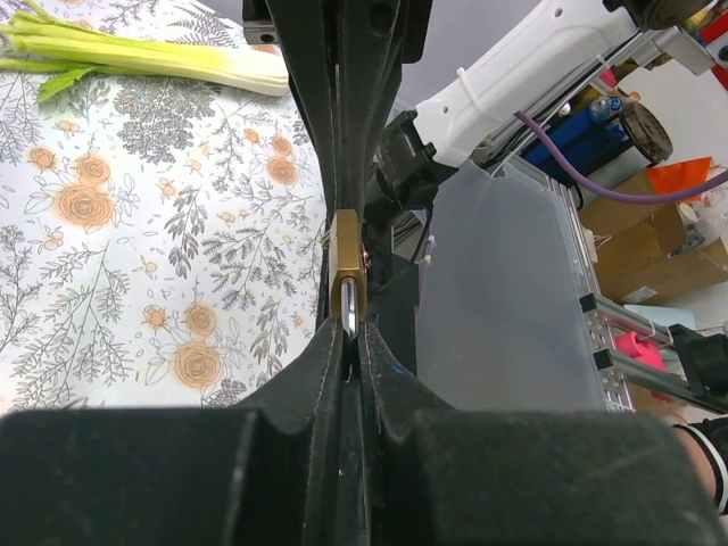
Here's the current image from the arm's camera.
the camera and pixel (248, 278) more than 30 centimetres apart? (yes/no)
yes
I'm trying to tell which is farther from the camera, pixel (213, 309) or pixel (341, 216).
pixel (213, 309)
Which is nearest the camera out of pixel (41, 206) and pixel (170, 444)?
pixel (170, 444)
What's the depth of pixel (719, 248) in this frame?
180.7 centimetres
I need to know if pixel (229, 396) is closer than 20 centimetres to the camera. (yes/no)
no
